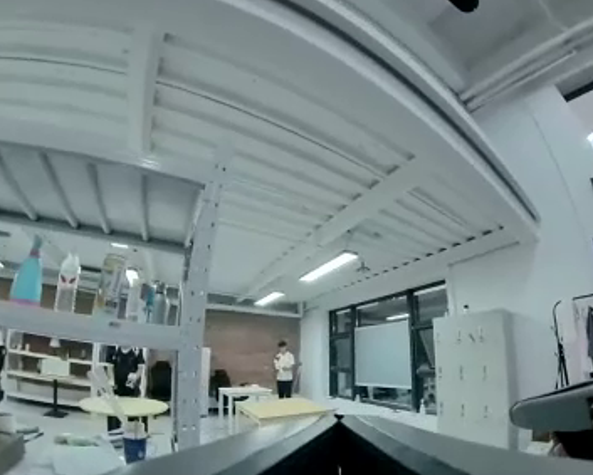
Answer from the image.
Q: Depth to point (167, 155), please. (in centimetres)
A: 209 cm
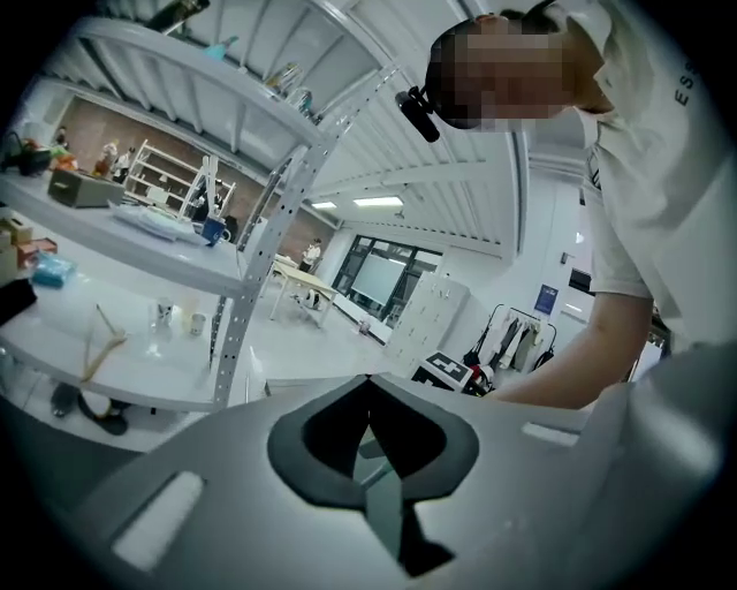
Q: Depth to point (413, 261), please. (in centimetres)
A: 440 cm
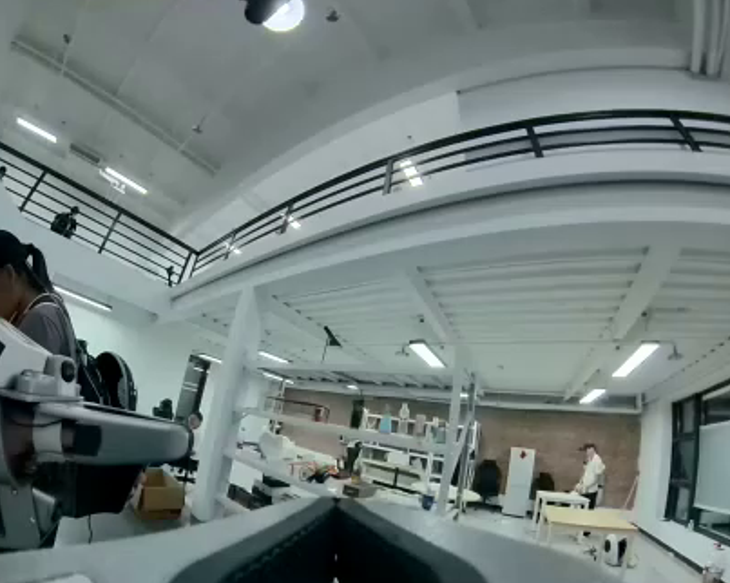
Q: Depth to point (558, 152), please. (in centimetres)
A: 192 cm
